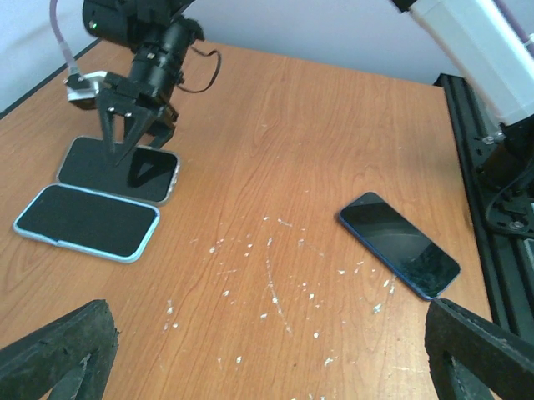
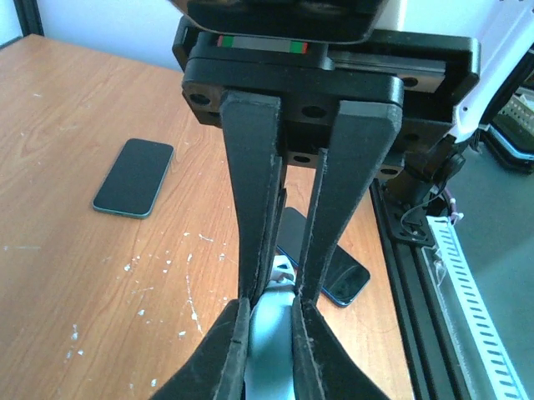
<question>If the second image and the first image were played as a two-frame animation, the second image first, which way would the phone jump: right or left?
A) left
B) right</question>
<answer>B</answer>
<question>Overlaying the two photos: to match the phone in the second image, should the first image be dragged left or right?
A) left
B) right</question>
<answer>A</answer>
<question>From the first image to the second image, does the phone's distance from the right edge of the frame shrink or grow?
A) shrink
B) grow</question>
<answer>B</answer>
